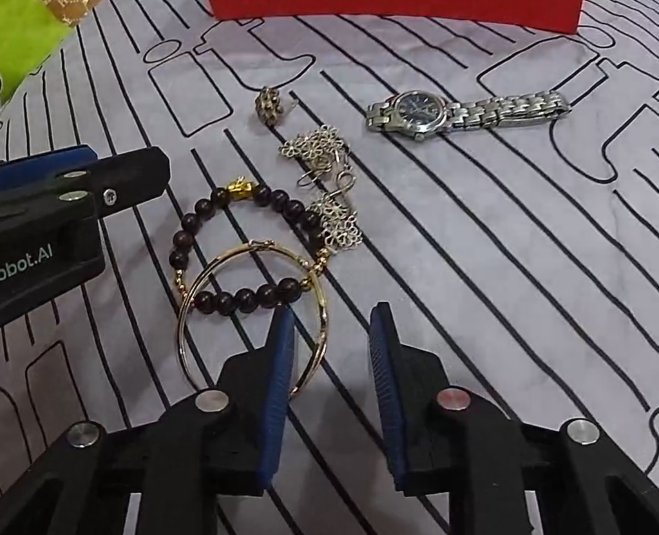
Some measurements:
Query: Is the surface at x=70, y=130 or the surface at x=251, y=222 the nearer one?
Result: The surface at x=251, y=222
Query: When you look at this photo, can you tell me which of the two, the surface at x=277, y=102 or the surface at x=508, y=399, is positioned farther away from the camera that took it?
Result: The surface at x=277, y=102
Query: Tell me the distance between the surface at x=251, y=222 and the surface at x=134, y=127.
Result: About 3.9 inches
Query: I'm trying to figure out how much farther back the surface at x=134, y=127 is than the surface at x=322, y=242. Any idea?
Result: About 1.9 inches
Query: What depth would a depth sensor at the camera report for the surface at x=585, y=415?
Result: About 4.5 inches
